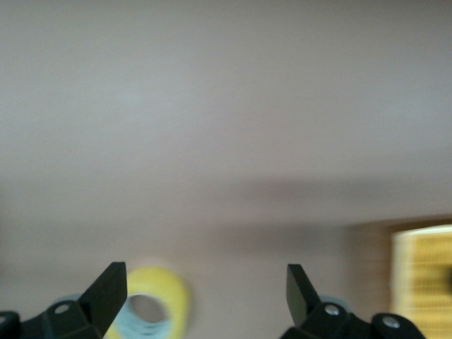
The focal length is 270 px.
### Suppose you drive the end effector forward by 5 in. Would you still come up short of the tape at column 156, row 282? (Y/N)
Y

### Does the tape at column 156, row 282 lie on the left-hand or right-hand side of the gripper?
left

